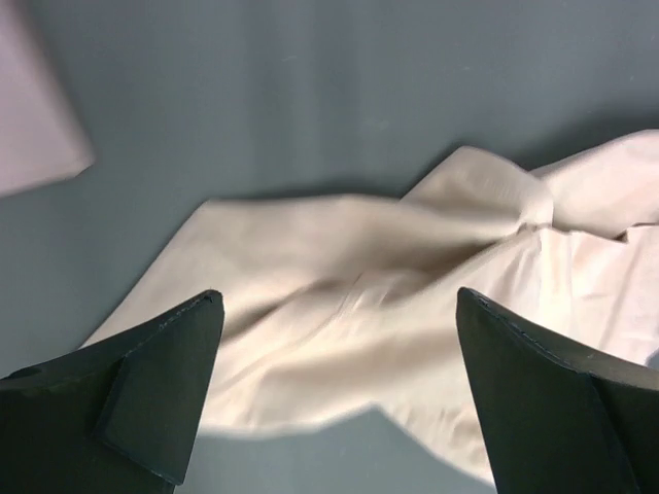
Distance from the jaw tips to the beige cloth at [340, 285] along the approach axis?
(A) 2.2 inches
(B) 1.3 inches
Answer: (A)
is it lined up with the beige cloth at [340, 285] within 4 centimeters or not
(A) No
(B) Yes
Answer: (A)
